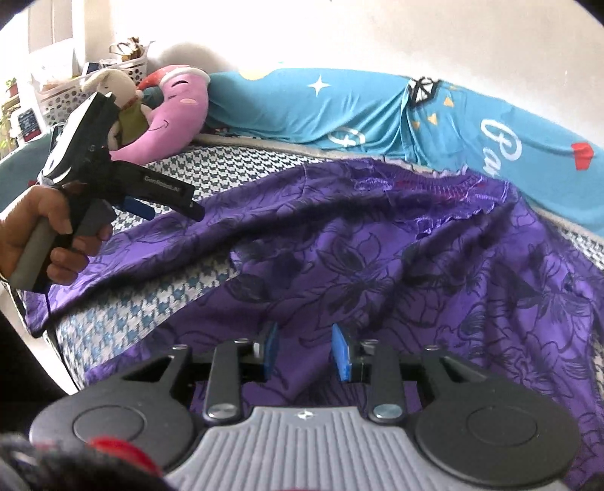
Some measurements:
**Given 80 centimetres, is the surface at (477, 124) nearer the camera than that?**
yep

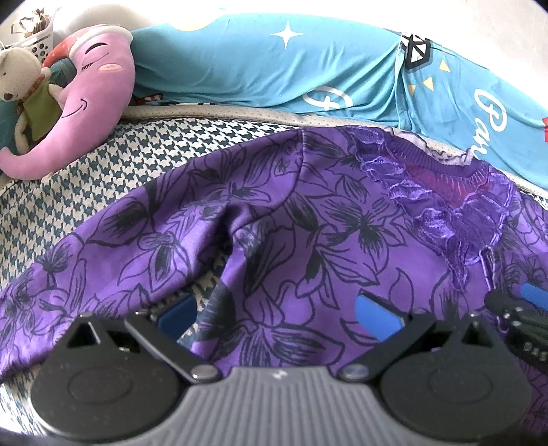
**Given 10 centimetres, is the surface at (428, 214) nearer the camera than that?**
nope

